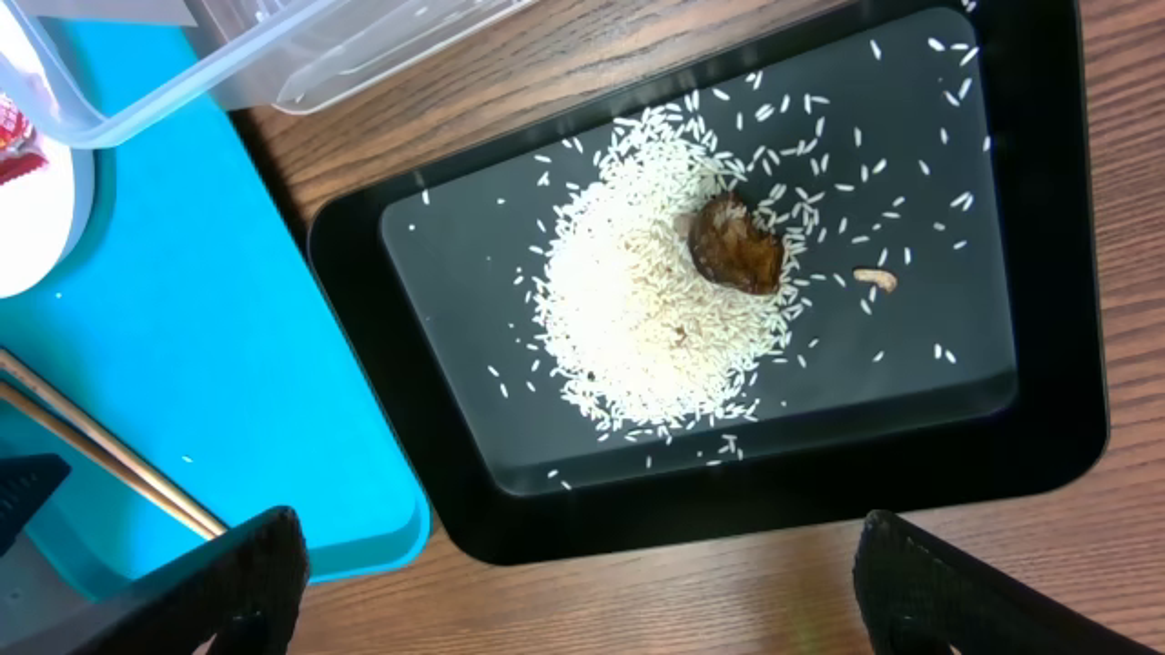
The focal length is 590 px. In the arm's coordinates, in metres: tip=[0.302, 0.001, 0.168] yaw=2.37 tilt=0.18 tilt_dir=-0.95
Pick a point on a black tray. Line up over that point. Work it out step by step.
Black tray: at (932, 437)
Going straight down, the gripper lands at: (650, 254)
Offset right in the picture ≈ 0.127 m
Offset up in the picture ≈ -0.075 m
Picture right, in the arm's axes = (cos(yaw), sin(yaw)) = (cos(2.37), sin(2.37)) = (-0.717, 0.697)
Picture up, in the arm's axes = (-sin(yaw), cos(yaw)) = (-0.697, -0.717)
Move = offset right × picture right + offset up × picture up = 0.127 × (-0.717, 0.697) + (-0.075) × (-0.697, -0.717) = (-0.039, 0.142) m
New position = tip + move = (0.302, 0.001) + (-0.039, 0.142) = (0.263, 0.143) m
Distance to move = √((-0.039)² + 0.142²) = 0.147 m
Lined up before moving (within 0.02 m)? 0.147 ≥ 0.02, so no
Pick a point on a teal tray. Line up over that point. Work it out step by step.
Teal tray: at (175, 326)
Going straight down, the gripper lands at: (650, 254)
Offset right in the picture ≈ -0.255 m
Offset up in the picture ≈ -0.056 m
Picture right, in the arm's axes = (cos(yaw), sin(yaw)) = (cos(2.37), sin(2.37)) = (-0.717, 0.697)
Picture up, in the arm's axes = (-sin(yaw), cos(yaw)) = (-0.697, -0.717)
Move = offset right × picture right + offset up × picture up = -0.255 × (-0.717, 0.697) + (-0.056) × (-0.697, -0.717) = (0.222, -0.138) m
New position = tip + move = (0.302, 0.001) + (0.222, -0.138) = (0.524, -0.137) m
Distance to move = √(0.222² + (-0.138)²) = 0.261 m
Lined up before moving (within 0.02 m)? 0.261 ≥ 0.02, so no
